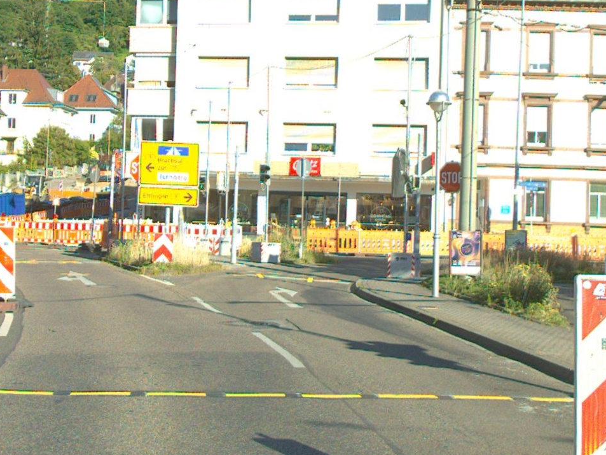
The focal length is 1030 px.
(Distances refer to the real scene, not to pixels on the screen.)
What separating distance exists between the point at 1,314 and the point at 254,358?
612cm

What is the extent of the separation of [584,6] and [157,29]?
20201 mm

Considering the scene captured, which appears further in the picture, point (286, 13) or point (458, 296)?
point (286, 13)

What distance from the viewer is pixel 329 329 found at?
14142 millimetres

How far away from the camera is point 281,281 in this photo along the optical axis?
24.2 m

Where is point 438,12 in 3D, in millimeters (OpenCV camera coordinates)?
(6263, -9546, 48556)

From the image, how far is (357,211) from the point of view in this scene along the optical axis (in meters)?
49.0

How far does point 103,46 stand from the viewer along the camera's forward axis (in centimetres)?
4292

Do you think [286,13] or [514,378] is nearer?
[514,378]

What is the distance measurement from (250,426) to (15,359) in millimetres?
3873

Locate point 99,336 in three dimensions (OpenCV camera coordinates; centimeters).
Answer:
(-255, 131, 1269)

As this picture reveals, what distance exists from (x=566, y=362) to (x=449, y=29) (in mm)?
39076

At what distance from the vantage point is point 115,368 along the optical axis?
402 inches

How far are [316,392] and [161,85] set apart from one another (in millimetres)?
42468

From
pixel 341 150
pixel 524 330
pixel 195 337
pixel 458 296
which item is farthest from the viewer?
pixel 341 150

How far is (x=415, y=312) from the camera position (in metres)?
17.0

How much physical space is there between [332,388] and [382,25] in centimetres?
4069

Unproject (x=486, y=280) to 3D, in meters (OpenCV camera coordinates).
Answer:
(3.60, 1.00, 20.78)

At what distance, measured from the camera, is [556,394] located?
959 centimetres

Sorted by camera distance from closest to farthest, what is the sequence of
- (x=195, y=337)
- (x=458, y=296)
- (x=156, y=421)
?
(x=156, y=421)
(x=195, y=337)
(x=458, y=296)

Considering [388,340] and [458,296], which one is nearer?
[388,340]

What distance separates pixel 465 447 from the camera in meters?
7.13

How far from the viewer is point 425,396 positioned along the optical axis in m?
9.16
